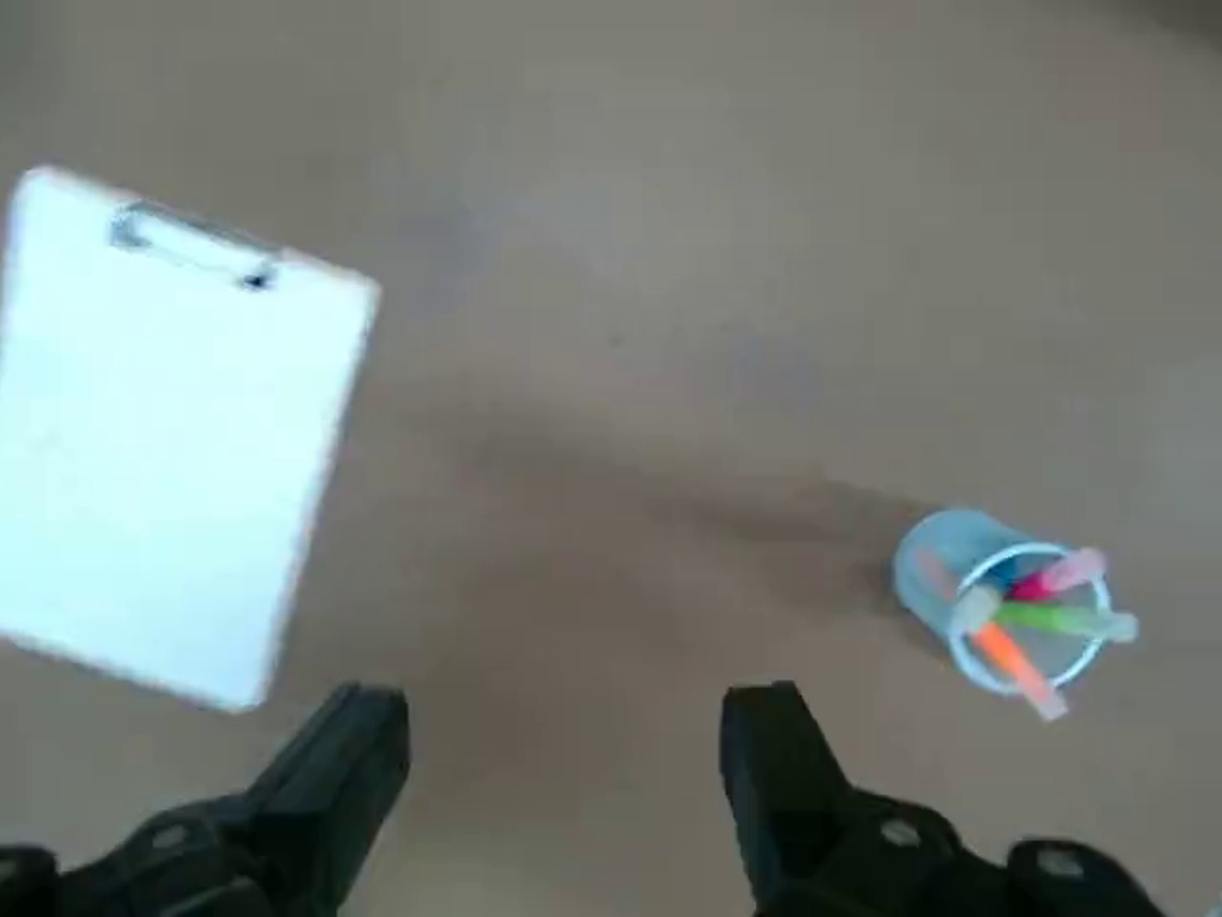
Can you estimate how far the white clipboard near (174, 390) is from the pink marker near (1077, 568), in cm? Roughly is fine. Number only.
55
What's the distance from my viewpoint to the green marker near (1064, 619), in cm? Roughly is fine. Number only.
42
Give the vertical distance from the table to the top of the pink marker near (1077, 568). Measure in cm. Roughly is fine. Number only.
12
